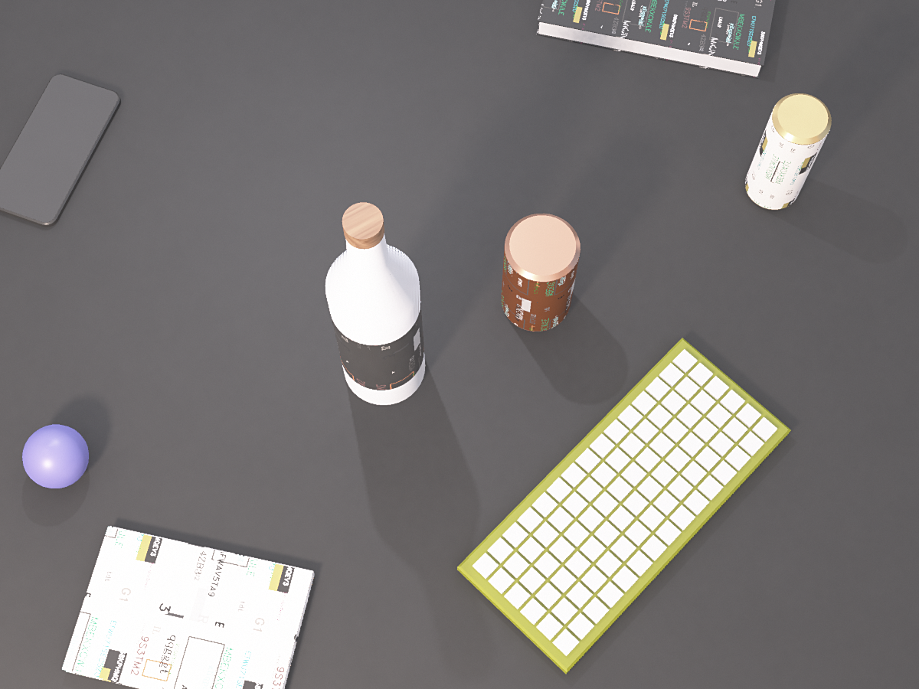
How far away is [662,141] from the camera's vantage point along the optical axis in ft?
4.48

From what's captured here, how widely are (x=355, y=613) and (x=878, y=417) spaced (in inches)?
20.00

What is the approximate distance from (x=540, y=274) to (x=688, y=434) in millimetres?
207

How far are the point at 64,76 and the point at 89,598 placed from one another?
53.7 centimetres

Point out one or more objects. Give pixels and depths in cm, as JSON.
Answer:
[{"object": "phone", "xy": [55, 148], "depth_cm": 135.4}]

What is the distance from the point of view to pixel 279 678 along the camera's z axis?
1159mm

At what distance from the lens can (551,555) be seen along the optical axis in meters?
1.20

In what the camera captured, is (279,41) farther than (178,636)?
Yes

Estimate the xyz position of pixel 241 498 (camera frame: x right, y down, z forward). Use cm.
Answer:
(-19.6, 13.9, 123.1)

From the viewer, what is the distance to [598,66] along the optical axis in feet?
4.59

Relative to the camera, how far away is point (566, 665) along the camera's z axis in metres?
1.16

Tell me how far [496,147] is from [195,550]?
491mm

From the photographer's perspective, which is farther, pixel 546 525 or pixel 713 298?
pixel 713 298

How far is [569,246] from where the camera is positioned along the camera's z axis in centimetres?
118.8

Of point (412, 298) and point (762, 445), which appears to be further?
point (762, 445)

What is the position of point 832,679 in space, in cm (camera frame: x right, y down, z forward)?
(32.0, 28.7, 117.1)

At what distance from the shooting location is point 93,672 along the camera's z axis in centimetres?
116.2

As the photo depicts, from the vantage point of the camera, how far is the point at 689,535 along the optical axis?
1203 millimetres
